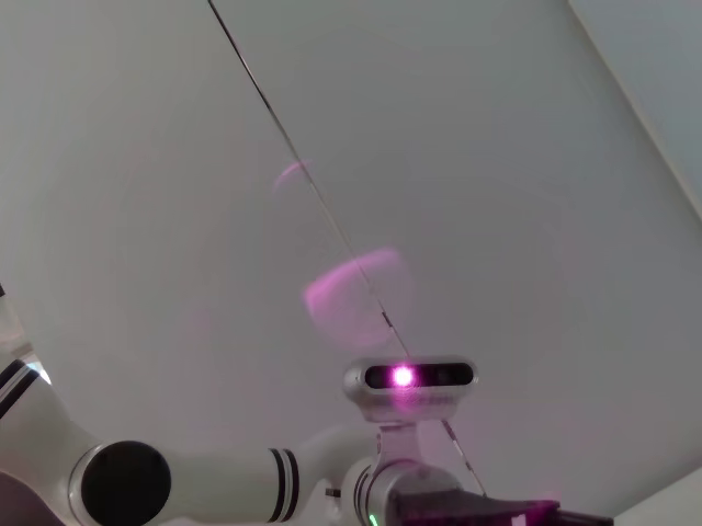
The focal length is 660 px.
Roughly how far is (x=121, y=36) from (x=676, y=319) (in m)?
0.751

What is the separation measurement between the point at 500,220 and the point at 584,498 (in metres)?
0.346

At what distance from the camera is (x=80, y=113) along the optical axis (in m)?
0.827

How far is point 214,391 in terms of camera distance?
83.0 centimetres

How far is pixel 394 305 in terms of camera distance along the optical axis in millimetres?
823

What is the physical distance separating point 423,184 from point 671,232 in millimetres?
307

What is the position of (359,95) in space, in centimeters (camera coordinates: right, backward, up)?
(0.1, -81.9, 20.8)

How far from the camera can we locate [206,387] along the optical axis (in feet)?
2.724

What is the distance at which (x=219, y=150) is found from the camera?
83.1 cm

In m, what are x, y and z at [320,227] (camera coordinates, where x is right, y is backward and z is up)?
(-0.047, -0.831, 0.047)

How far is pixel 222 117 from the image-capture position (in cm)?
82.4

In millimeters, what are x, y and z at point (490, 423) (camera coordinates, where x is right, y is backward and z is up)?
(161, -809, -193)

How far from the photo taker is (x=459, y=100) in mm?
821

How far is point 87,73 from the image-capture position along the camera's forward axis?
32.18 inches

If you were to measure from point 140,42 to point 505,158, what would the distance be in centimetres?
46.4

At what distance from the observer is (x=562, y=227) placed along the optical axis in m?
0.821

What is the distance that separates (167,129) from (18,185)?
0.684 ft

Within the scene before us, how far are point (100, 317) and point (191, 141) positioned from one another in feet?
0.820
